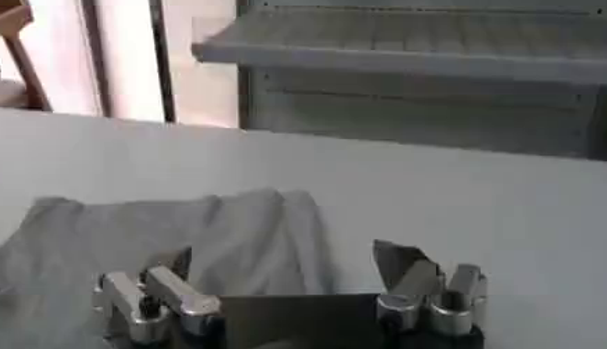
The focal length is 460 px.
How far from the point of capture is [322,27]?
1033mm

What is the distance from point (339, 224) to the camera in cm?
27.7

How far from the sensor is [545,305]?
22.4 centimetres

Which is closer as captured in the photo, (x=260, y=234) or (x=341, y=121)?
(x=260, y=234)

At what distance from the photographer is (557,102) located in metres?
1.167

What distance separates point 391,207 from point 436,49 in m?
0.656

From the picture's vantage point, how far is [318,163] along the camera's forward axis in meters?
0.346

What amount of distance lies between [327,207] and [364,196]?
28mm

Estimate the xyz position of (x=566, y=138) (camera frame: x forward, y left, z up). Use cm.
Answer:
(120.5, -66.6, 9.3)

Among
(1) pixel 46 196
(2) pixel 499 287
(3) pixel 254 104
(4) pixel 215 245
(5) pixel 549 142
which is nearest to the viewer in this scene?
(2) pixel 499 287

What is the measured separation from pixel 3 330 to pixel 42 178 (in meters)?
0.149

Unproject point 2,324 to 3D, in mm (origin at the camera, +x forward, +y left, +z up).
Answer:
(204, 139, -69)

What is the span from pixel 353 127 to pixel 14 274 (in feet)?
3.745

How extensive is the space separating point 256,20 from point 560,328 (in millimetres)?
1021

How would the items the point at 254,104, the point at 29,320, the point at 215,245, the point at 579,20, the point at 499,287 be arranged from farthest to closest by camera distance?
the point at 254,104 > the point at 579,20 > the point at 215,245 > the point at 499,287 > the point at 29,320

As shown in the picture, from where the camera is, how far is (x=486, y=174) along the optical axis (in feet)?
1.094

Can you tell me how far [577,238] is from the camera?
0.881 ft

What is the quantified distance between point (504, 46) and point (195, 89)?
0.954 meters

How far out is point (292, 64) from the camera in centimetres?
90.0

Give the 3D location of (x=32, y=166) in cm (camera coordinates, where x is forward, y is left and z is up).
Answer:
(33.9, 20.8, 0.6)

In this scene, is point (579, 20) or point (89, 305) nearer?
point (89, 305)

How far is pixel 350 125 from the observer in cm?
132.0

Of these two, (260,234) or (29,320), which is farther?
(260,234)
